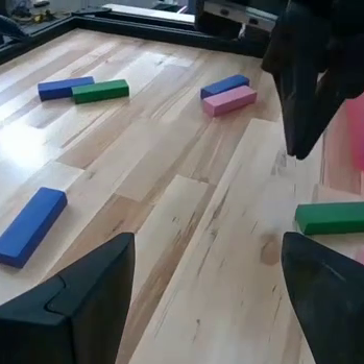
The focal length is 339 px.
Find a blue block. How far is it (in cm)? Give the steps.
Location: (29, 225)
Opposite edges: (1, 263), (61, 191)
Size in the image = √((61 - 1)² + (263 - 191)²) = 94 px
True size ≈ 7.6 cm
Distance from the camera = focal length × true size / size in the image = 339 × 7.6 / 94 = 27.4 cm
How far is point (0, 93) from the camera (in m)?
0.47
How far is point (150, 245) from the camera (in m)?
0.28
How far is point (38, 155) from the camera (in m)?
0.36
